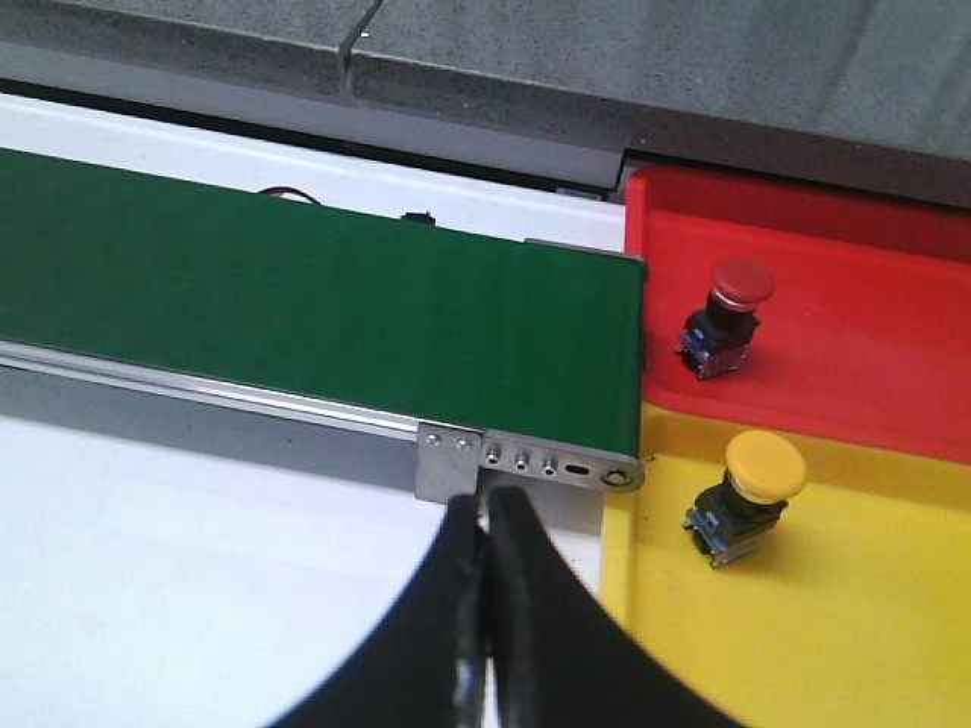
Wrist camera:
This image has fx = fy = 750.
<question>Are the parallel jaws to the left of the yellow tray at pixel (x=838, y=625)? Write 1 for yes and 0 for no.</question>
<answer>1</answer>
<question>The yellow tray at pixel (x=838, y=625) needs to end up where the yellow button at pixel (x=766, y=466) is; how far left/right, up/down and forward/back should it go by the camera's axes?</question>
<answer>Left 47 millimeters, up 86 millimeters, back 29 millimeters.</answer>
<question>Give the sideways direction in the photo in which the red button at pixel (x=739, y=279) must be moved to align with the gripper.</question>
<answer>Left.</answer>
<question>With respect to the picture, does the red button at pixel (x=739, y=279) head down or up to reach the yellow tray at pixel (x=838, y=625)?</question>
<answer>Down.</answer>
